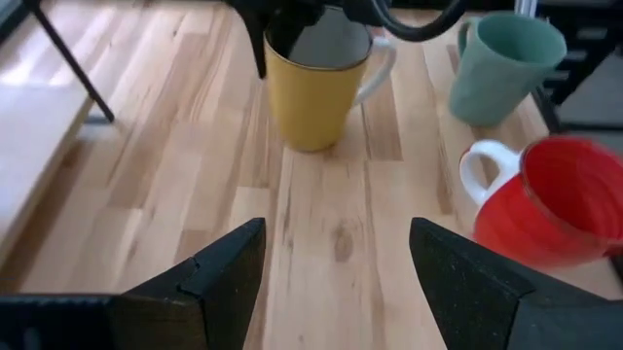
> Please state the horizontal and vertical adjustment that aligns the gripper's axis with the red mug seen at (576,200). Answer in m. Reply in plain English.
The sideways and vertical offset from the gripper's axis to the red mug seen at (576,200) is 0.207 m to the right and 0.051 m down.
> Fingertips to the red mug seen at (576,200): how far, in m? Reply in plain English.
The fingertips are 0.256 m from the red mug seen at (576,200).
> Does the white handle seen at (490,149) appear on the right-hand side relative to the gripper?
yes
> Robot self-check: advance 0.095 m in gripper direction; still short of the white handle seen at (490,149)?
yes
